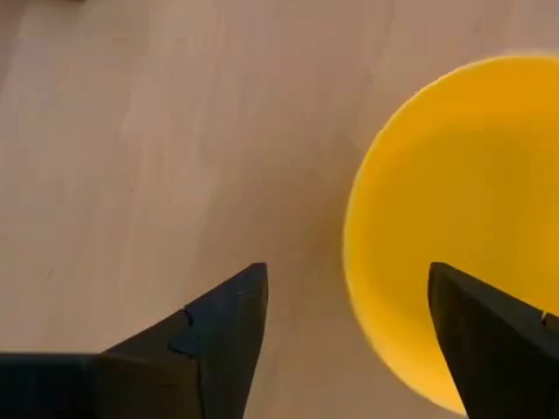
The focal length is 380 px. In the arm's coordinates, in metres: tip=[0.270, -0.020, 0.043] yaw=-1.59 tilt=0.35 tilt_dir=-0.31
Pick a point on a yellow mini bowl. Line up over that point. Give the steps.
Yellow mini bowl: at (511, 187)
Spot straight below the gripper: (308, 251)
Offset right in the picture ≈ 0.080 m
Offset up in the picture ≈ 0.029 m
Picture right, in the arm's axes = (cos(yaw), sin(yaw)) = (cos(-1.59), sin(-1.59)) = (-0.019, -1.000)
Picture up, in the arm's axes = (-sin(yaw), cos(yaw)) = (1.000, -0.019)
Move = offset right × picture right + offset up × picture up = 0.080 × (-0.019, -1.000) + 0.029 × (1.000, -0.019) = (0.027, -0.081) m
New position = tip + move = (0.270, -0.020) + (0.027, -0.081) = (0.297, -0.101) m
Distance to move = √(0.027² + (-0.081)²) = 0.085 m
Lined up to begin with (within 0.02 m)? 0.085 ≥ 0.02, so no
